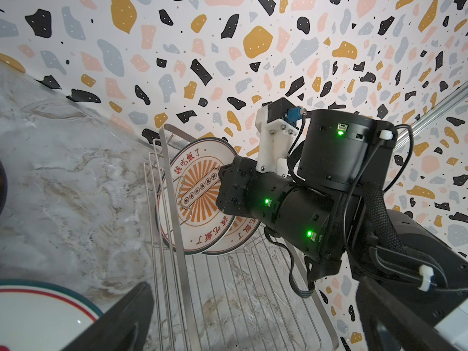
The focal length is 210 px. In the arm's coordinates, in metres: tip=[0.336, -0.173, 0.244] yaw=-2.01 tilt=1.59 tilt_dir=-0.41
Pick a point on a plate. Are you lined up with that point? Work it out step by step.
Plate: pixel (196, 164)
Going straight down, the gripper lands: below the image
Error right in the image ≈ -0.031 m
Error up in the image ≈ 0.284 m
Image right, in the arm's axes = (cos(yaw), sin(yaw)) = (cos(-2.01), sin(-2.01)) = (-0.425, -0.905)
Image up, in the arm's axes = (-sin(yaw), cos(yaw)) = (0.905, -0.425)
Move = error right · image right + error up · image up = -0.031 · (-0.425, -0.905) + 0.284 · (0.905, -0.425) = (0.270, -0.093) m
New position = tip + move = (0.336, -0.173) + (0.270, -0.093) = (0.606, -0.266) m
Distance to move = √(0.270² + (-0.093)²) = 0.286 m
Lined up (within 0.02 m)? 0.286 ≥ 0.02, so no
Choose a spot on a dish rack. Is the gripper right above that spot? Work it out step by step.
Dish rack: pixel (227, 302)
Going straight down, the gripper lands: below the image
Error right in the image ≈ 0.167 m
Error up in the image ≈ 0.197 m
Image right, in the arm's axes = (cos(yaw), sin(yaw)) = (cos(-2.01), sin(-2.01)) = (-0.425, -0.905)
Image up, in the arm's axes = (-sin(yaw), cos(yaw)) = (0.905, -0.425)
Move = error right · image right + error up · image up = 0.167 · (-0.425, -0.905) + 0.197 · (0.905, -0.425) = (0.107, -0.235) m
New position = tip + move = (0.336, -0.173) + (0.107, -0.235) = (0.443, -0.408) m
Distance to move = √(0.107² + (-0.235)²) = 0.258 m
Lined up (within 0.02 m)? 0.258 ≥ 0.02, so no
